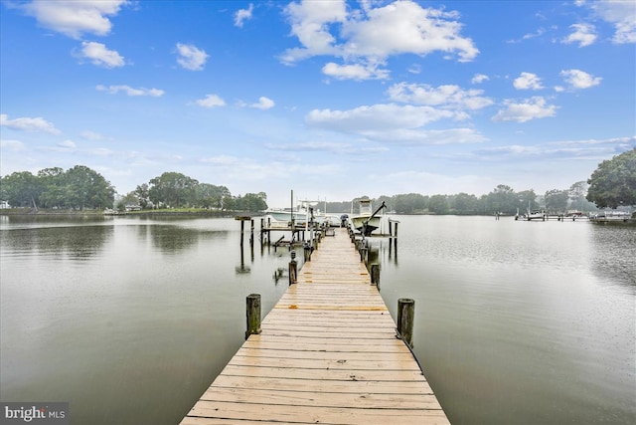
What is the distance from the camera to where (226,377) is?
17.1 ft

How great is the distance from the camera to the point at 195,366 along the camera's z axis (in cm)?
822

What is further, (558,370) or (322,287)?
(322,287)

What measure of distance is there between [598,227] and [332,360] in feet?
242

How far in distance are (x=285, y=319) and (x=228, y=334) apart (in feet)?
10.8

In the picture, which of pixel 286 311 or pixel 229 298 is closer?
pixel 286 311

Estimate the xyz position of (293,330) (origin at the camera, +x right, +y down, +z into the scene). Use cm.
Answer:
(-51, 249, 723)

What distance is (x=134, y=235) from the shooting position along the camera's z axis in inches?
1716

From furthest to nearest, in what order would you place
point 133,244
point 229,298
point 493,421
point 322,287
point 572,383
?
point 133,244
point 229,298
point 322,287
point 572,383
point 493,421

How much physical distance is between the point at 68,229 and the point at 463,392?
5973 cm

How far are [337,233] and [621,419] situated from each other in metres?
29.8

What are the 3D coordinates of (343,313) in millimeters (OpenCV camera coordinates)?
(635, 2516, 8586)

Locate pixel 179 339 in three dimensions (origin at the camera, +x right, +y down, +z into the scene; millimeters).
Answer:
(-3993, 3664, 9867)

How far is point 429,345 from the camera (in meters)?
9.45

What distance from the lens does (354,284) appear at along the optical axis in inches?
470

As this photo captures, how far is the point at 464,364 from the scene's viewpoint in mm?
8250

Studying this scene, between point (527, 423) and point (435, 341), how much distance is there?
3.69 m

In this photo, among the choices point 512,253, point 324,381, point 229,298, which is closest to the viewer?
point 324,381

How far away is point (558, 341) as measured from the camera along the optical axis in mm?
9711

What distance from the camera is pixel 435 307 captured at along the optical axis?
13164 mm

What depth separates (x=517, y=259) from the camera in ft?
80.2

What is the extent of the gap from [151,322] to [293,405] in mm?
8739

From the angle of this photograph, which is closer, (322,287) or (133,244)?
(322,287)
